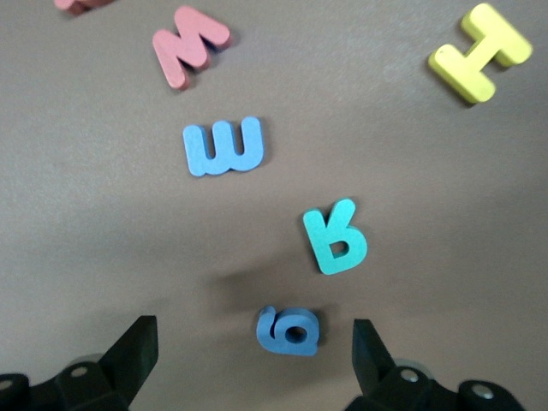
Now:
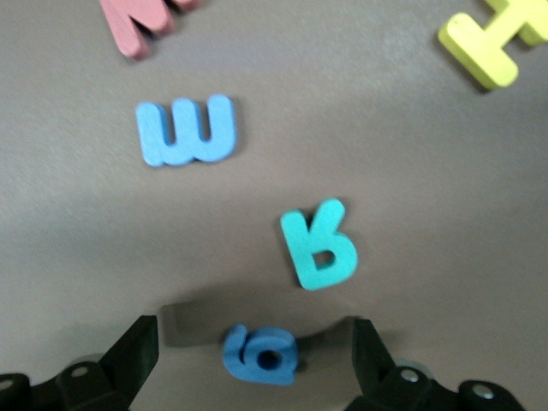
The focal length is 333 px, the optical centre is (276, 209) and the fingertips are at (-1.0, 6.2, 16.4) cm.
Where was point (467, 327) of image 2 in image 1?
[463, 304]
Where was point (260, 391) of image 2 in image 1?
[288, 362]
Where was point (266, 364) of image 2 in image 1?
[293, 338]
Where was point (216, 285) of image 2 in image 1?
[248, 273]
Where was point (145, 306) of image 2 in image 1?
[189, 292]
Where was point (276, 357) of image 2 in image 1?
[301, 332]
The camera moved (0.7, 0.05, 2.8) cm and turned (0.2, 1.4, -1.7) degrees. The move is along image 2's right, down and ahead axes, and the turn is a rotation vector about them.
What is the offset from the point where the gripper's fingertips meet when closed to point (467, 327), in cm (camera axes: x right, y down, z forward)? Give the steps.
In image 1: (463, 304)
Lens distortion: small
Without the rotation = (463, 304) rotated by (-0.2, -1.4, 1.7) degrees = (450, 309)
Parallax in y = 309 - 327 = -18 px
Pixels from centre = 309 - 209 = 100 px
Depth = (focal length · move down - pixels from centre · move ahead) / parallax = (333 · 0.05 - 100 · 2.8) / (-18) = (16.65 - 280) / (-18) = -263.35 / (-18) = 14.6 cm
Right of the camera ≈ 8.5 cm
Down from the camera ≈ 5.3 cm
Offset = (right, down, depth) - fingertips = (8.5, 5.3, 14.6) - (-1.0, 6.2, 16.4) = (9.5, -0.9, -1.8) cm
Between the fingers? no
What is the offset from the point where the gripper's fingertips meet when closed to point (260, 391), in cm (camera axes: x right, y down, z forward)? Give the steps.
In image 1: (288, 362)
Lens distortion: small
Without the rotation = (288, 362) rotated by (-0.2, -1.4, 1.7) degrees = (275, 364)
Parallax in y = 364 - 391 = -27 px
Pixels from centre = 364 - 209 = 155 px
Depth = (focal length · move down - pixels from centre · move ahead) / parallax = (333 · 0.05 - 155 · 2.8) / (-27) = (16.65 - 434) / (-27) = -417.35 / (-27) = 15.5 cm
Right of the camera = (x - centre x) · depth / focal length = (260 - 276) · 15.5 / 333 = -0.7 cm
Down from the camera = (y - centre y) · depth / focal length = (391 - 209) · 15.5 / 333 = 8.5 cm
Offset = (right, down, depth) - fingertips = (-0.7, 8.5, 15.5) - (-1.0, 6.2, 16.4) = (0.3, 2.3, -0.9) cm
Between the fingers? no
